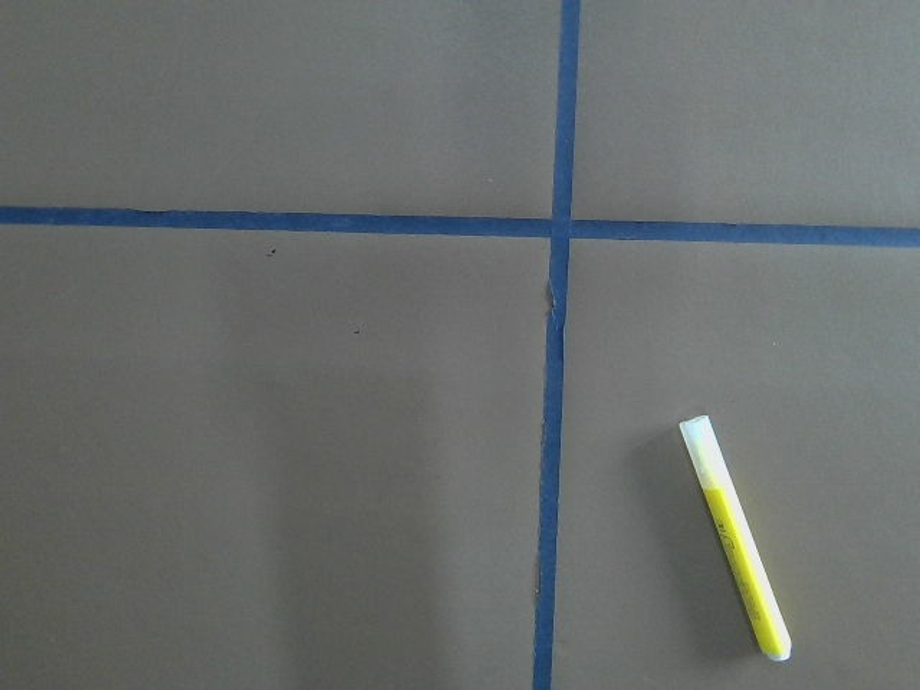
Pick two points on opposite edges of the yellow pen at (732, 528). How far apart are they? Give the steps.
True span ≈ 13.3 cm
Edges: (692, 420), (781, 660)
Span in the image = √((781 - 692)² + (660 - 420)²) = 256 px
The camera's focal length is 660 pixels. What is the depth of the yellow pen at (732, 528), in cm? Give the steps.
Depth = focal length × true span / span in the image = 660 × 13.3 / 256 = 34.3 cm
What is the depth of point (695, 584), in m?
0.36
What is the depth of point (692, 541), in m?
0.36
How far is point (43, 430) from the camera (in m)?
0.38
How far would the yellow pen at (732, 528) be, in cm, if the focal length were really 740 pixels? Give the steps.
Depth = focal length × true span / span in the image = 740 × 13.3 / 256 = 38.4 cm
